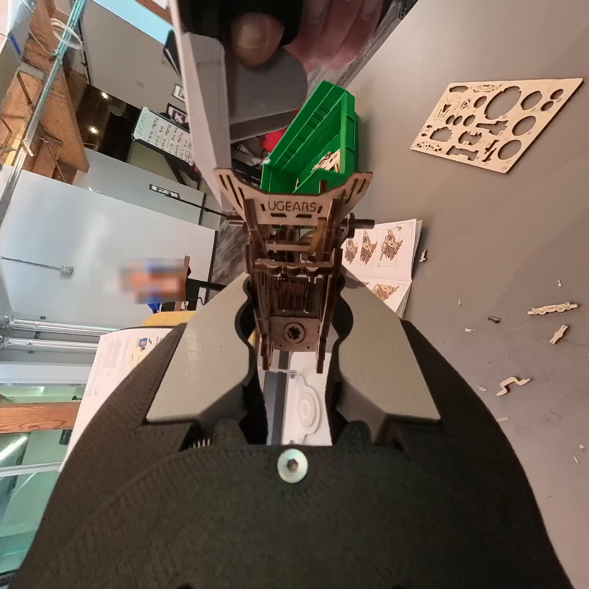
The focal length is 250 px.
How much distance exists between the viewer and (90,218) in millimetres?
3970

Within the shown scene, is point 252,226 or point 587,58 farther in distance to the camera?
point 587,58

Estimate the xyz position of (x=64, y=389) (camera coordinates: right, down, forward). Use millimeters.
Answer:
(-3246, 1347, 3494)

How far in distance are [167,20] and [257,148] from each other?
2.24m

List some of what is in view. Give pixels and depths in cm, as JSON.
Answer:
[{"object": "punched-out plywood sheet", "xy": [497, 127], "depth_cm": 29.6}, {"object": "grey table", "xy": [494, 350], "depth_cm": 25.8}, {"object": "green bin", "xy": [318, 133], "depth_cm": 59.6}, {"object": "partly built wooden model", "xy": [291, 255], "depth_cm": 12.0}]

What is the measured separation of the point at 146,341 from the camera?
1.498ft

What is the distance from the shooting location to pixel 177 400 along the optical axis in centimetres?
6.5

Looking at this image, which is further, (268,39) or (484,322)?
(484,322)

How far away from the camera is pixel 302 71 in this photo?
12.0 cm

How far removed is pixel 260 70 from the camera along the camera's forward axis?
4.45 inches

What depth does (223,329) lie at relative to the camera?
0.09 m

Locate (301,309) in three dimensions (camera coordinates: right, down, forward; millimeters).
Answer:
(4, 8, 131)

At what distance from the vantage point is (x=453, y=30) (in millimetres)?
372

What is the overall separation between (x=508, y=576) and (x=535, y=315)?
0.28 meters

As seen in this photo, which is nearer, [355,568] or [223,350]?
[355,568]

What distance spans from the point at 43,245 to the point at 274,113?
5.09 m

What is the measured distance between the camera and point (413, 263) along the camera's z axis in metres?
0.36

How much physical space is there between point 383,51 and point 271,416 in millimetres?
846
